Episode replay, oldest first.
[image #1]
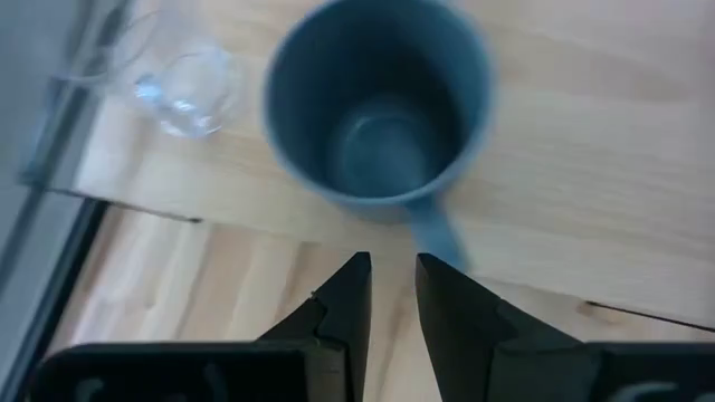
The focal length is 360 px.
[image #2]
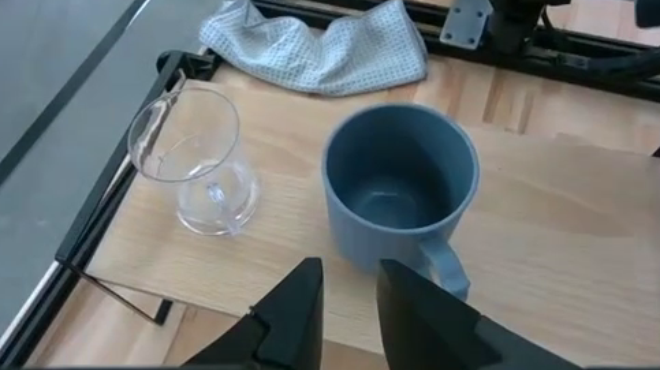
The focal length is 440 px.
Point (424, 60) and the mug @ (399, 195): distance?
~32.2cm.
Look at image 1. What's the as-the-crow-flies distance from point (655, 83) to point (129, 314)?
~48.8cm.
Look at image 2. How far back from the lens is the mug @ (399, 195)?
~32.9cm.
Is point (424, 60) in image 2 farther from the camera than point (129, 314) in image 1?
Yes.
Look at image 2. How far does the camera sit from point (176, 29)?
~196.9cm.
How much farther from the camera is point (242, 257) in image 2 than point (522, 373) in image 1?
26.8cm.
